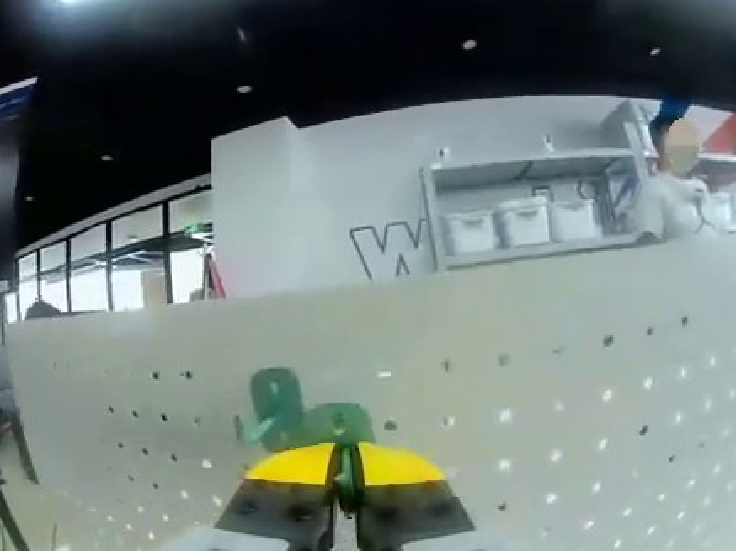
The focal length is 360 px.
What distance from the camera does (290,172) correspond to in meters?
2.642

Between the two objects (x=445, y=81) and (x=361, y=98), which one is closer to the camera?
(x=445, y=81)

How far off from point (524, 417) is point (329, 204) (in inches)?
107.64

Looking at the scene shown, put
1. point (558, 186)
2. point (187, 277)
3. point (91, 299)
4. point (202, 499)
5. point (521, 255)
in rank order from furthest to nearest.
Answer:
point (91, 299)
point (187, 277)
point (558, 186)
point (521, 255)
point (202, 499)

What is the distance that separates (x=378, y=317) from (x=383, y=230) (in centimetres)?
258.8

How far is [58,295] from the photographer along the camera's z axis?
12.879ft

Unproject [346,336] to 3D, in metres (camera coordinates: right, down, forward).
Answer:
(-0.009, 0.026, 0.150)

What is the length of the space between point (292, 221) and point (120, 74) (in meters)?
1.738

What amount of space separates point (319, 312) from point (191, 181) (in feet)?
13.173

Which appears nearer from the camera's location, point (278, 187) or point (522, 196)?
point (522, 196)

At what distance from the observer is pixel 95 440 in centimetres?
17.8

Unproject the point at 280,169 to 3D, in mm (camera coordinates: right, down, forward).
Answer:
(-678, -838, 2657)

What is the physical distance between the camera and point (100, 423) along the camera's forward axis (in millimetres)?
176

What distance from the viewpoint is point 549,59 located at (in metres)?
2.110

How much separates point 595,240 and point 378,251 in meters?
1.572

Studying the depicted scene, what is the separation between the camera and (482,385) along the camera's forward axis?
0.462 feet

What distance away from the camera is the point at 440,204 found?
2525 mm

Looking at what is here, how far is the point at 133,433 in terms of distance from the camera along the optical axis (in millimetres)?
170

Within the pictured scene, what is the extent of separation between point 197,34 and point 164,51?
27.0 centimetres

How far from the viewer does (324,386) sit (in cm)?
15.1

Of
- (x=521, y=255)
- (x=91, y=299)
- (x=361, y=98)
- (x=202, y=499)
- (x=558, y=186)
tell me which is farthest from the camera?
(x=91, y=299)

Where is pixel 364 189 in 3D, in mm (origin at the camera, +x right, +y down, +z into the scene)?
(-21, -671, 2738)

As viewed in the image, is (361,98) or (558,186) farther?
(361,98)
